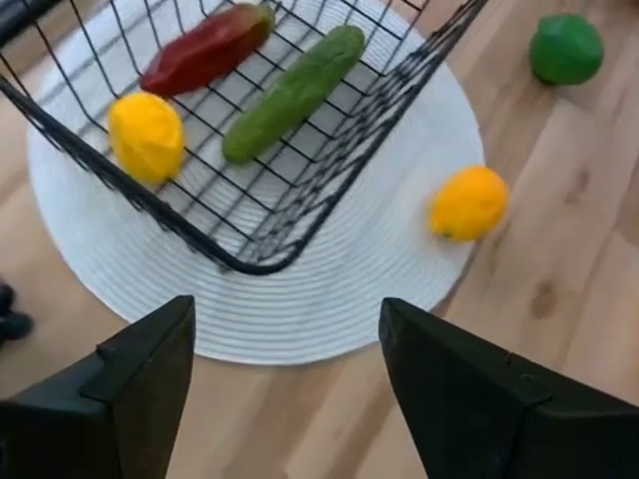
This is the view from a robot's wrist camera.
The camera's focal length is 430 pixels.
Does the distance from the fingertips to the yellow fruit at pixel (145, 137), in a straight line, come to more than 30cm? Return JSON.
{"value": false}
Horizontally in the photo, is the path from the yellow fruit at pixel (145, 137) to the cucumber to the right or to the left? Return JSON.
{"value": "right"}
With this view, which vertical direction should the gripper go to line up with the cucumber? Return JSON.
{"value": "up"}
